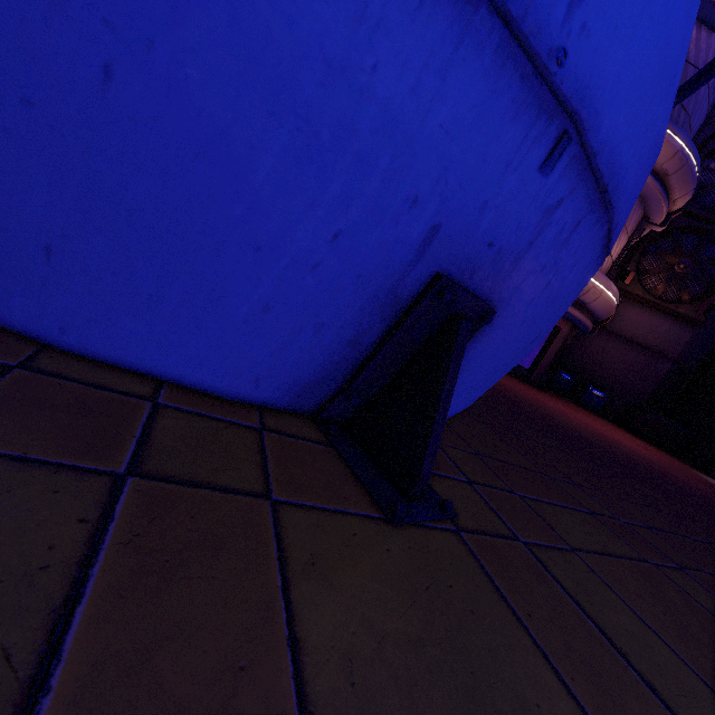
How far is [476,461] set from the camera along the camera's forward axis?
8.48 ft

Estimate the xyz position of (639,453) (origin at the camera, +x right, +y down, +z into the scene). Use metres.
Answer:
(7.48, 2.53, 9.48)

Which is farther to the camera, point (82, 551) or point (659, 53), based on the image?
point (659, 53)

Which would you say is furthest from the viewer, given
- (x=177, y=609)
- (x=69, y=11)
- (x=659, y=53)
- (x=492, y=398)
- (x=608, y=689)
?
(x=492, y=398)

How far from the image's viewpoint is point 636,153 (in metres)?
1.89

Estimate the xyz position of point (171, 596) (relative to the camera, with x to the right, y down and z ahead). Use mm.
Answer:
(-410, 525, 787)

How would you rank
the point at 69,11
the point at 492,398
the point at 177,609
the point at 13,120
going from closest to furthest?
1. the point at 177,609
2. the point at 69,11
3. the point at 13,120
4. the point at 492,398

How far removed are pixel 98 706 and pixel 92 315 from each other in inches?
46.5

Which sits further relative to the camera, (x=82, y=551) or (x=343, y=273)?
(x=343, y=273)

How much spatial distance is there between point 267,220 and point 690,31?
8.03ft

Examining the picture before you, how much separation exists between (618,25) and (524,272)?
0.96m

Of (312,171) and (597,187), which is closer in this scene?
(312,171)

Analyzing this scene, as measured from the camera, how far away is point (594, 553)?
2.08 metres

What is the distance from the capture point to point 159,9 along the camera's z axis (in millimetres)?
915

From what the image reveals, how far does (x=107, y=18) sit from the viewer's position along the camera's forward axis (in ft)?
2.95

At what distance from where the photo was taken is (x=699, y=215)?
16.6 metres

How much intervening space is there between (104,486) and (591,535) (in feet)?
8.87

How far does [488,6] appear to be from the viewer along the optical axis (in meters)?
1.10

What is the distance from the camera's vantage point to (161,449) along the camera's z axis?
1.19m

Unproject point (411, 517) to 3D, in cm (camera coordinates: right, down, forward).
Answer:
(23, 67, 149)

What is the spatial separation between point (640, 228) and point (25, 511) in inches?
715

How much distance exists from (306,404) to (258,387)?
30cm

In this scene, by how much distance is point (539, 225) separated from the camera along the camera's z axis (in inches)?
65.6
